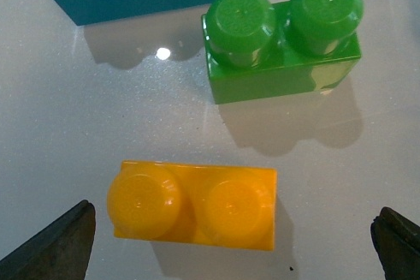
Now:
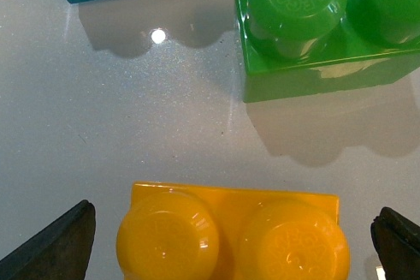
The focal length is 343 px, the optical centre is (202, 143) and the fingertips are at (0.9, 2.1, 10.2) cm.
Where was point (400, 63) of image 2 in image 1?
[328, 70]
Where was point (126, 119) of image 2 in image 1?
[121, 118]
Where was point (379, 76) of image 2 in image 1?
[315, 81]
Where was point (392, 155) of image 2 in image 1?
[336, 146]
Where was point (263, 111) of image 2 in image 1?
[232, 112]
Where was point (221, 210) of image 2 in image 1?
[187, 181]
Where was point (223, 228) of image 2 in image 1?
[188, 194]
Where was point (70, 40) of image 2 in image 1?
[77, 55]
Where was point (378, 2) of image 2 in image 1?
[298, 25]
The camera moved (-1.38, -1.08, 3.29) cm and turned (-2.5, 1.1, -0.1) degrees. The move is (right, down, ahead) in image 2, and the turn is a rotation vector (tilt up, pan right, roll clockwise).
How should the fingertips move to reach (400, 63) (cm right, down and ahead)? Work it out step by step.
Match in image 1: (328, 70)
Lens distortion: small
Without the rotation = (328, 70) rotated by (2.5, -1.1, 0.1) degrees = (322, 55)
Shift in x = 322 - 400 = -78 px
Pixels from centre = 322 - 202 = 120 px
Depth = (focal length * move right - pixels from centre * move ahead) / shift = (343 * (-1.38) - 120 * 3.29) / (-78) = (-473.34 - 394.8) / (-78) = -868.14 / (-78) = 11.1 cm
Right of the camera = (x - centre x) * depth / focal length = (400 - 202) * 11.1 / 343 = 6.4 cm
Down from the camera = (y - centre y) * depth / focal length = (63 - 143) * 11.1 / 343 = -2.6 cm
Offset = (right, down, depth) - fingertips = (6.4, -2.6, 11.1) - (0.9, 2.1, 10.2) = (5.5, -4.7, 0.9) cm
If I closed now, would that point be between the fingertips? no
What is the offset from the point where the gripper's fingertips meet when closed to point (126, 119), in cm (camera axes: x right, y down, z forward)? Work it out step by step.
Match in image 1: (121, 118)
Lens distortion: small
Without the rotation = (121, 118) rotated by (2.5, -1.1, 0.1) degrees = (114, 103)
Shift in y = 103 - 119 = -16 px
Pixels from centre = 103 - 143 = -40 px
Depth = (focal length * move down - pixels from centre * move ahead) / shift = (343 * (-1.08) - (-40) * 3.29) / (-16) = (-370.44 - (-131.6)) / (-16) = -238.84 / (-16) = 14.9 cm
Right of the camera = (x - centre x) * depth / focal length = (126 - 202) * 14.9 / 343 = -3.3 cm
Down from the camera = (y - centre y) * depth / focal length = (119 - 143) * 14.9 / 343 = -1.0 cm
Offset = (right, down, depth) - fingertips = (-3.3, -1.0, 14.9) - (0.9, 2.1, 10.2) = (-4.2, -3.1, 4.7) cm
If I closed now, would that point be between the fingertips? no
